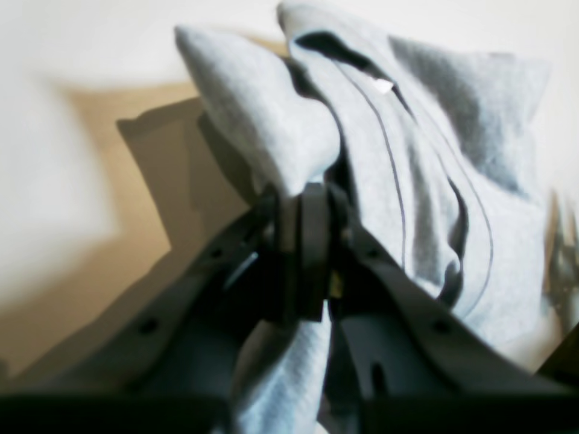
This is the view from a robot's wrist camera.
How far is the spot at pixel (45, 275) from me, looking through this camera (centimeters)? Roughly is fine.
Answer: 12 centimeters
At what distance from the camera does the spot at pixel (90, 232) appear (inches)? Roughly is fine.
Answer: 5 inches
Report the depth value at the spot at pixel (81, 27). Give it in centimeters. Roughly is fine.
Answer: 13 centimeters
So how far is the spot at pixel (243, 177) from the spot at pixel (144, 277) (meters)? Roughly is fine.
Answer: 0.06 meters
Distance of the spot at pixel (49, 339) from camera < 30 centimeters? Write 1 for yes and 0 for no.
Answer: 1
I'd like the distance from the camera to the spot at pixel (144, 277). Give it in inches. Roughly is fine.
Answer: 5 inches
